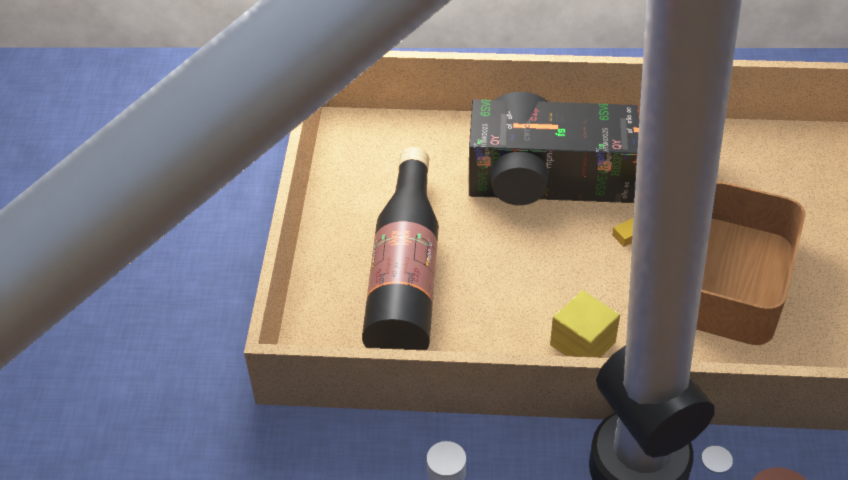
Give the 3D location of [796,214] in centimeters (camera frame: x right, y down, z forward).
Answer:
(35.2, -2.4, 109.5)

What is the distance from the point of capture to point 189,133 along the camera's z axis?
0.44m

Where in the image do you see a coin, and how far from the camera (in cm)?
[717,459], 96.7 cm

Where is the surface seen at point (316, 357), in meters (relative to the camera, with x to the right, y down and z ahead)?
(-0.089, 0.097, 0.958)

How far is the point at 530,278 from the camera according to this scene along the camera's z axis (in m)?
1.10

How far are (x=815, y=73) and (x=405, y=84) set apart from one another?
42.6cm

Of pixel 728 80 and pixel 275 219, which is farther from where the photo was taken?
pixel 275 219

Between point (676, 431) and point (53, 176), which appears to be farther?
point (676, 431)

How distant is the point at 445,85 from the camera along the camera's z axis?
124.0 centimetres

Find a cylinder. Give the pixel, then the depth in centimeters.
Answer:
[446, 462], 94.7 centimeters

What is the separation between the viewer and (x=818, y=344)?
41.07 inches

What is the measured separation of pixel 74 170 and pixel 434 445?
0.57m

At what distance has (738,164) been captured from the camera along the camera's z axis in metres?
1.20

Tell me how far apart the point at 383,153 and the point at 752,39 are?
0.54 metres

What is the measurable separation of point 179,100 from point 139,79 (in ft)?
3.00

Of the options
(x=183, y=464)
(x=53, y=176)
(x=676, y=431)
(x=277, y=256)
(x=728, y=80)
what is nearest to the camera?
(x=53, y=176)

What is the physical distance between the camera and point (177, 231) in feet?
3.79

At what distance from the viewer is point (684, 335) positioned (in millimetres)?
788

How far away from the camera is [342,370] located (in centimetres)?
97.0
